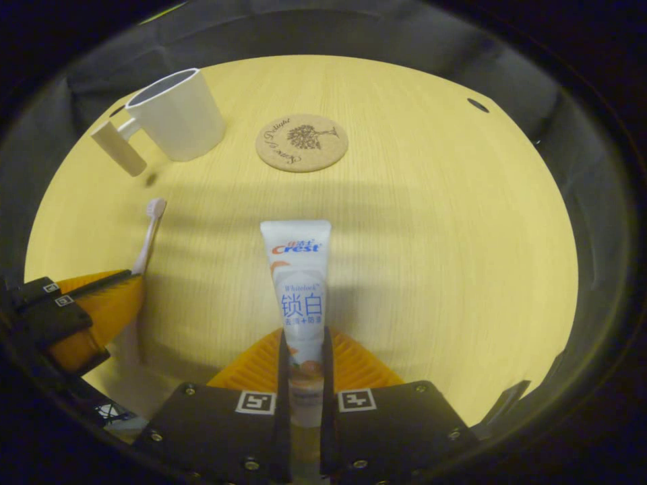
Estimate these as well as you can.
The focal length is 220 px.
**For this photo, is point [220, 186] or point [204, 345] closer to the camera?**
Point [204, 345].

**Tell me how far into the scene point [181, 261] sits, measured from the camera. Give it in cm.**
14.8 centimeters.

**need distance point [181, 261] to point [331, 143]
Give it in cm.**
17.6 centimeters.

**Depth to point [331, 143], please. Give it in cm.**
18.1 centimeters.

